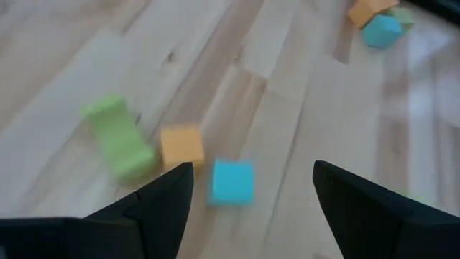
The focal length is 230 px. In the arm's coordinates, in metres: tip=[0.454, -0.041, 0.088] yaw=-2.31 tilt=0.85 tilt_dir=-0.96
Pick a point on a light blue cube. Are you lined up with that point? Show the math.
Light blue cube: at (231, 182)
Going straight down, the gripper lands at: (226, 197)
Gap right in the picture ≈ 0.004 m
Gap up in the picture ≈ 0.010 m
Picture right, in the arm's axes = (cos(yaw), sin(yaw)) = (cos(-2.31), sin(-2.31)) = (-0.674, -0.739)
Picture up, in the arm's axes = (-sin(yaw), cos(yaw)) = (0.739, -0.674)
Move = gap right × picture right + gap up × picture up = 0.004 × (-0.674, -0.739) + 0.010 × (0.739, -0.674) = (0.005, -0.010) m
New position = tip + move = (0.454, -0.041) + (0.005, -0.010) = (0.459, -0.051) m
Length of the move = √(0.005² + (-0.010)²) = 0.011 m
Lined up (within 0.02 m)? 0.011 < 0.02, so yes
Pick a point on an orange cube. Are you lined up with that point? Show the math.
Orange cube: at (182, 146)
Going straight down, the gripper lands at: (226, 197)
Gap right in the picture ≈ -0.034 m
Gap up in the picture ≈ 0.034 m
Picture right, in the arm's axes = (cos(yaw), sin(yaw)) = (cos(-2.31), sin(-2.31)) = (-0.674, -0.739)
Picture up, in the arm's axes = (-sin(yaw), cos(yaw)) = (0.739, -0.674)
Move = gap right × picture right + gap up × picture up = -0.034 × (-0.674, -0.739) + 0.034 × (0.739, -0.674) = (0.048, 0.002) m
New position = tip + move = (0.454, -0.041) + (0.048, 0.002) = (0.502, -0.039) m
Length of the move = √(0.048² + 0.002²) = 0.048 m
Lined up (within 0.02 m)? 0.048 ≥ 0.02, so no
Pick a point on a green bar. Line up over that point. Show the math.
Green bar: at (118, 138)
Going straight down, the gripper lands at: (226, 197)
Gap right in the picture ≈ -0.082 m
Gap up in the picture ≈ 0.043 m
Picture right, in the arm's axes = (cos(yaw), sin(yaw)) = (cos(-2.31), sin(-2.31)) = (-0.674, -0.739)
Picture up, in the arm's axes = (-sin(yaw), cos(yaw)) = (0.739, -0.674)
Move = gap right × picture right + gap up × picture up = -0.082 × (-0.674, -0.739) + 0.043 × (0.739, -0.674) = (0.087, 0.032) m
New position = tip + move = (0.454, -0.041) + (0.087, 0.032) = (0.541, -0.009) m
Length of the move = √(0.087² + 0.032²) = 0.093 m
Lined up before moving (within 0.02 m)? 0.093 ≥ 0.02, so no
